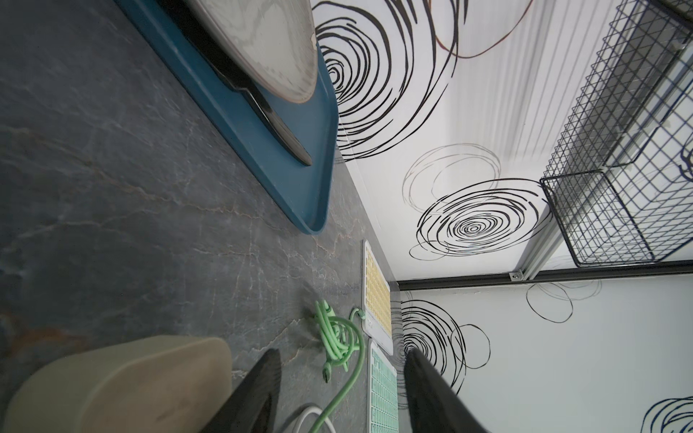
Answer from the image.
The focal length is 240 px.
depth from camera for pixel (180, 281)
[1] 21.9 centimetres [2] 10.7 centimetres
2
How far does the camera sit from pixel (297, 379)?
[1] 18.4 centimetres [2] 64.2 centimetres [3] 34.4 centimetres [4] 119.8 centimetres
1
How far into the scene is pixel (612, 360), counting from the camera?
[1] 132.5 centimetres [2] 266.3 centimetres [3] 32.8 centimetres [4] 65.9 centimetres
4
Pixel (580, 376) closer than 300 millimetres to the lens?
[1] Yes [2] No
2
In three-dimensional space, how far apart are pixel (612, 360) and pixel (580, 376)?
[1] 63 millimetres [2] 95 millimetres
2
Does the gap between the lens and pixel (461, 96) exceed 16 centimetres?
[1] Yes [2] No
1
